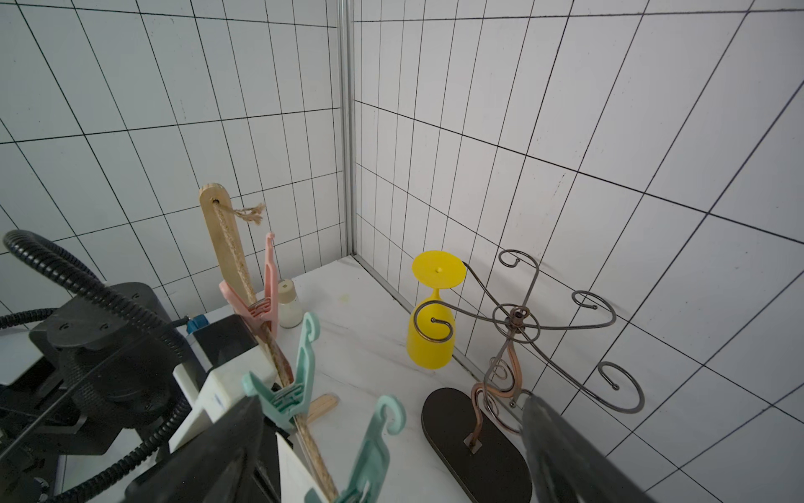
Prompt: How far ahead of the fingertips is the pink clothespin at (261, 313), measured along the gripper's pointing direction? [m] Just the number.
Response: 0.092

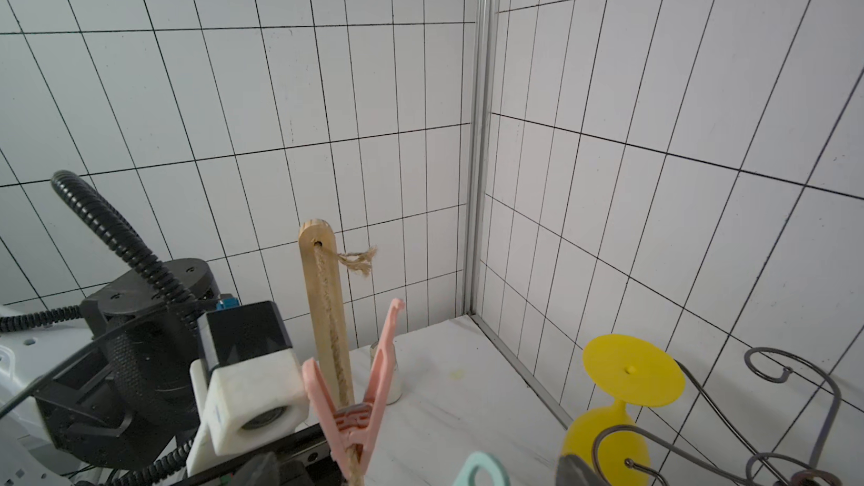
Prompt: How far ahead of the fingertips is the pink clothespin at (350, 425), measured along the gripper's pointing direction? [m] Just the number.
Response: 0.032

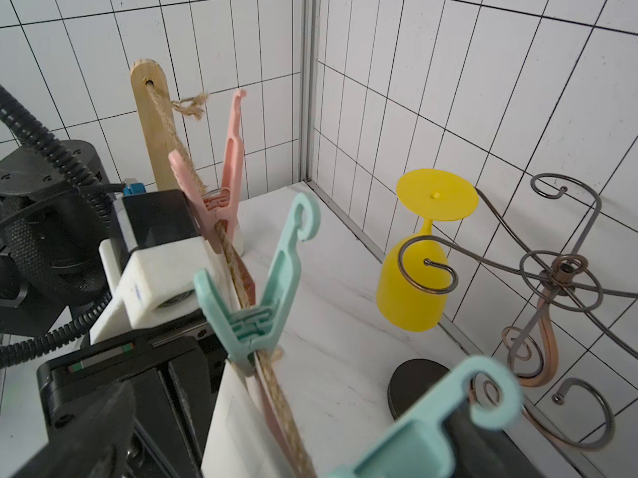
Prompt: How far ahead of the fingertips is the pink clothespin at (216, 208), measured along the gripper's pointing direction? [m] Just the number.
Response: 0.081

